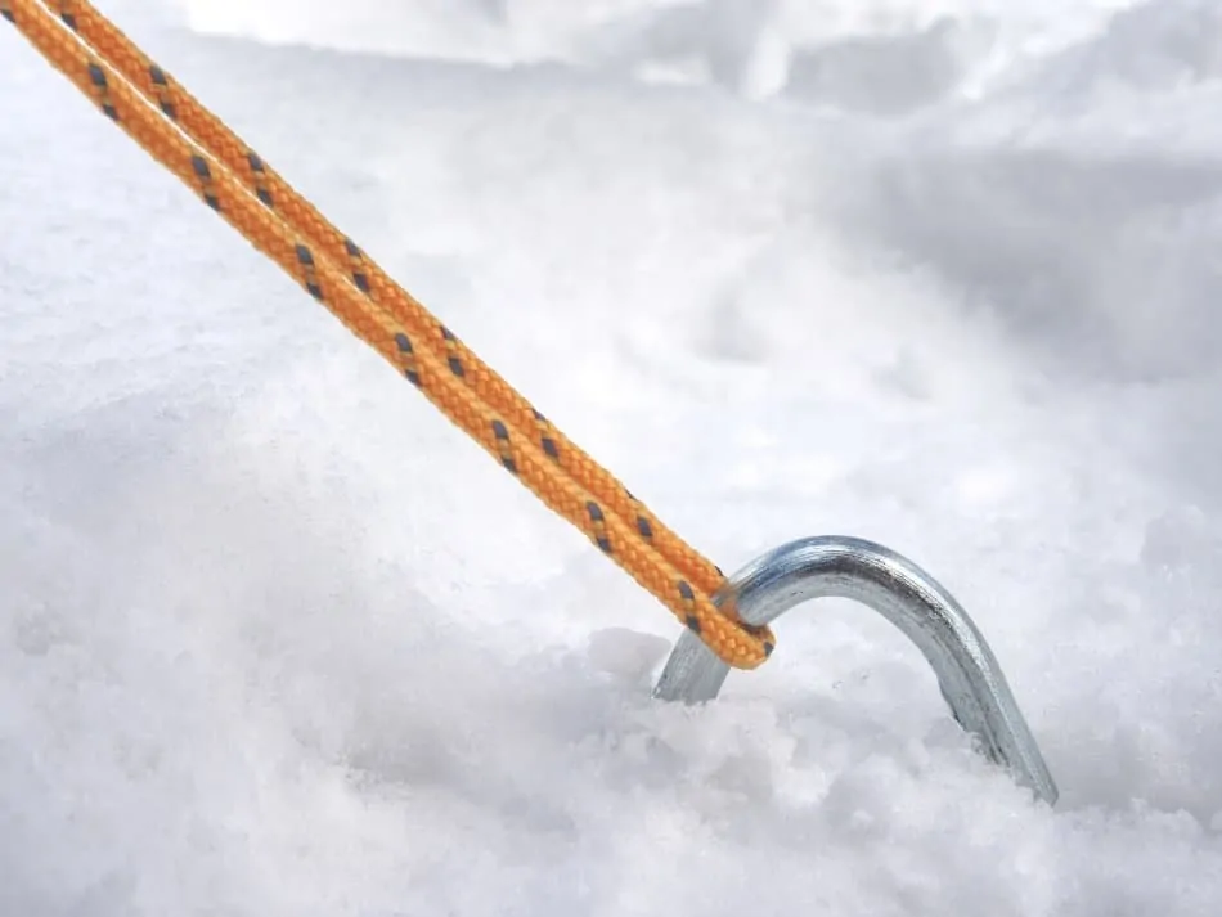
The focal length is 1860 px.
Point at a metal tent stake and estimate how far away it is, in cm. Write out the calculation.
Pixel: (897, 607)
Opposite edges: (727, 584), (1047, 765)
Apparent size = √((1047 - 727)² + (765 - 584)²) = 368 px
Real size ≈ 3.8 cm
Depth = focal length · real size / apparent size = 1860 · 3.8 / 368 = 19.2 cm
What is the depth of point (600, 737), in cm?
19.5
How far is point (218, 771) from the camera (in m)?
0.180
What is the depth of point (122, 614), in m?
0.195
